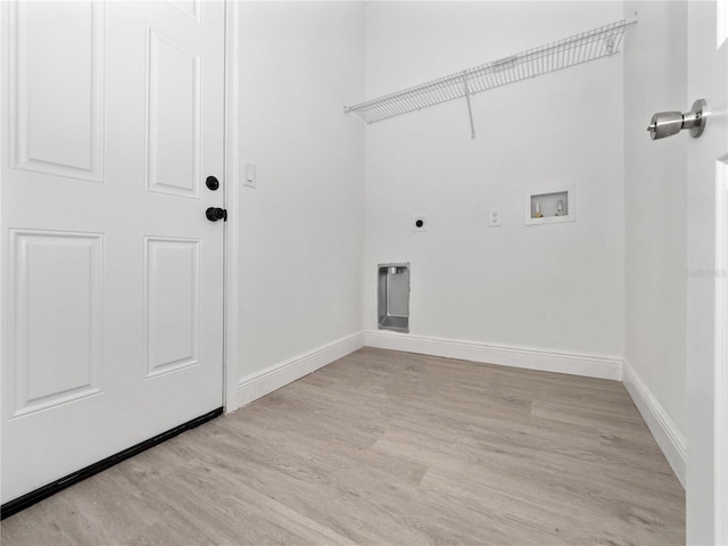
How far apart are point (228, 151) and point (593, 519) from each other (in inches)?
68.3

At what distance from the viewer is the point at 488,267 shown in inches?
77.1

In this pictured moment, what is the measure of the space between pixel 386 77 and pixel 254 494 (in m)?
2.61

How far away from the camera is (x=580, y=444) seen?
1071mm

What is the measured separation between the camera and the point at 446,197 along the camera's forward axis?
2084 mm

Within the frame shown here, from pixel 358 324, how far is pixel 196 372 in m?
1.29

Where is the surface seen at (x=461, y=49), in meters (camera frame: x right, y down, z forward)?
(0.66, -1.52, 2.06)

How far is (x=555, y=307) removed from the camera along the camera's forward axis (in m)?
1.78

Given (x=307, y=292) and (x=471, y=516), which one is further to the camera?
(x=307, y=292)

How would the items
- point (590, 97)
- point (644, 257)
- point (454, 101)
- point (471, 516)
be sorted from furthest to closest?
point (454, 101), point (590, 97), point (644, 257), point (471, 516)

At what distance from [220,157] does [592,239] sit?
196 cm

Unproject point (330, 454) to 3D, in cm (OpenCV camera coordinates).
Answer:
(-11, 62, 103)

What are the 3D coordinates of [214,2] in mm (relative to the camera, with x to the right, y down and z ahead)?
(-627, -1132, 1269)

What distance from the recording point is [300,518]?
77 centimetres

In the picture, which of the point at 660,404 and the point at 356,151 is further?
the point at 356,151

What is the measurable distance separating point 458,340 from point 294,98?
1.80 m

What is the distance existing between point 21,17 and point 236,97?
65 cm

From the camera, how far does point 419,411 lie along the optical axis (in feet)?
4.35

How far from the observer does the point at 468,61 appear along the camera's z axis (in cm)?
204

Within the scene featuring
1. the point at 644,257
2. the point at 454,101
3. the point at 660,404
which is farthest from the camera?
the point at 454,101

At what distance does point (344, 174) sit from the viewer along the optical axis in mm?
2156

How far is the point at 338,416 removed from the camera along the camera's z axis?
129 centimetres

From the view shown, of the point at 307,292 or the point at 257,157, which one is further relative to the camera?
the point at 307,292
